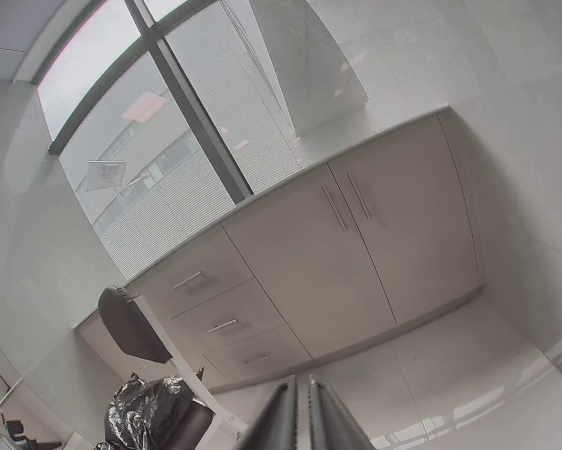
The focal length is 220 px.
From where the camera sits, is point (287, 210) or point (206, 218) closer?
point (287, 210)

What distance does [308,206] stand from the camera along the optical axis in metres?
0.657

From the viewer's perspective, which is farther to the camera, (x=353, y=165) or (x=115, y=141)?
(x=115, y=141)

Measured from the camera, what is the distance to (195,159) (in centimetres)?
114.2

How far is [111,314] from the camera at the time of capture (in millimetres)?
445

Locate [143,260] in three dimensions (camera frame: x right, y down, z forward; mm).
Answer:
(-947, 210, 1361)

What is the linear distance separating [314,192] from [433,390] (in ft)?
2.502

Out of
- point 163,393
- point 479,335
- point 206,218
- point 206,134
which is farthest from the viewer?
point 206,218

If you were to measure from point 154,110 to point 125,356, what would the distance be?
1410mm

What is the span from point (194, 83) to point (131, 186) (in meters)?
0.721

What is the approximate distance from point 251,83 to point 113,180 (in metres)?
1.074

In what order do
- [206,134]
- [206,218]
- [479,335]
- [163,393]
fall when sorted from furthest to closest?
[206,218], [206,134], [479,335], [163,393]

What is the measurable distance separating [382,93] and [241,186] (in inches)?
31.84

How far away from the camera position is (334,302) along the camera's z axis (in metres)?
0.726

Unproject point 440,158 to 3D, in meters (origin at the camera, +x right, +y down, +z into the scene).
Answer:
(0.475, -0.219, 0.568)

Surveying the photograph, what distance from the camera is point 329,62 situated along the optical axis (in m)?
1.011

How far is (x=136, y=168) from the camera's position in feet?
4.047

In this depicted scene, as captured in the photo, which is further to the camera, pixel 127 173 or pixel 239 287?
pixel 127 173

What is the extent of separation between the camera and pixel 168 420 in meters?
0.350

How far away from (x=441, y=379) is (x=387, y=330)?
27.8cm

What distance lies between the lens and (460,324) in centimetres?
65.5

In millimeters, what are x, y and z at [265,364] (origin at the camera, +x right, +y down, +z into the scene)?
(-76, 605, 839)

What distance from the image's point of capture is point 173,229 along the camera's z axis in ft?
4.156
